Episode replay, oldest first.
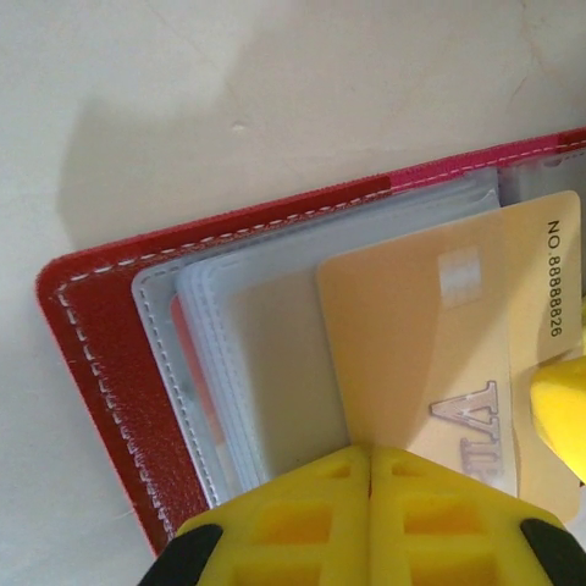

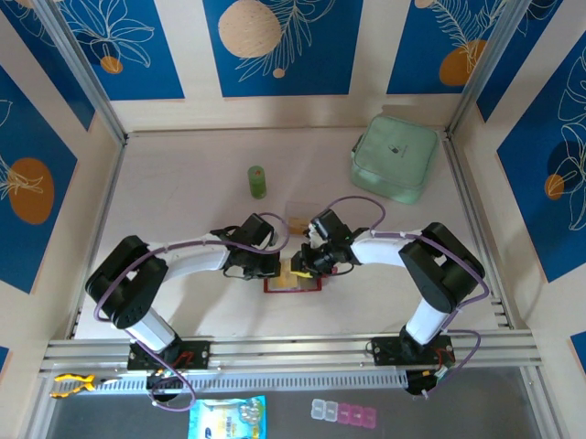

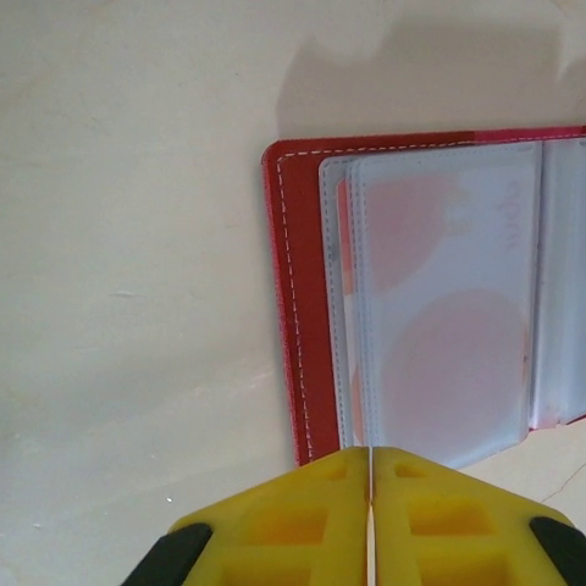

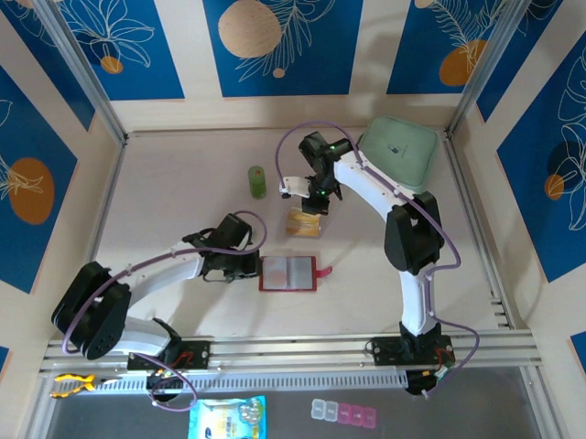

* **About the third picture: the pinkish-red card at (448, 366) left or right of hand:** right
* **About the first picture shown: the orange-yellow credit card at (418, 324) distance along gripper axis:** 0.8 cm
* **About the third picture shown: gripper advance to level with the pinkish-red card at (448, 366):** 4.2 cm
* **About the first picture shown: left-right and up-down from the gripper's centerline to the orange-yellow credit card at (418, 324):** 0.8 cm to the right, 2.8 cm up
